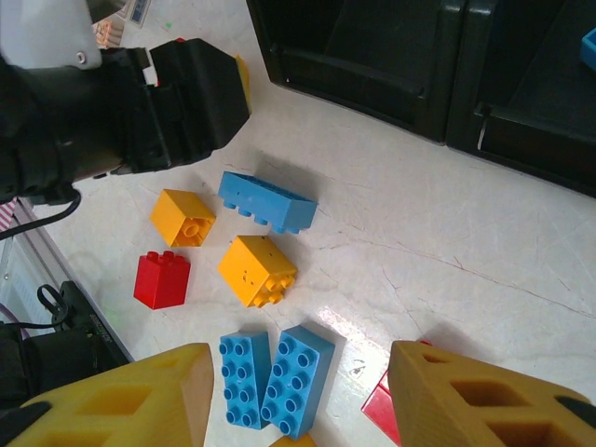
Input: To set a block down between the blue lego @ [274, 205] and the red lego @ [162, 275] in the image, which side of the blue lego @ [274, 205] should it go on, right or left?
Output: left
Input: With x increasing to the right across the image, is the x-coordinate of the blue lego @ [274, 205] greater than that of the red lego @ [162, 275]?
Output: yes
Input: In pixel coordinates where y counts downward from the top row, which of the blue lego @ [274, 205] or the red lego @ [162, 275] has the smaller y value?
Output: the blue lego
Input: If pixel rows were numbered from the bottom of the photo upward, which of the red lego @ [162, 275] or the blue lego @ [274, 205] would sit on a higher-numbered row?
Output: the blue lego
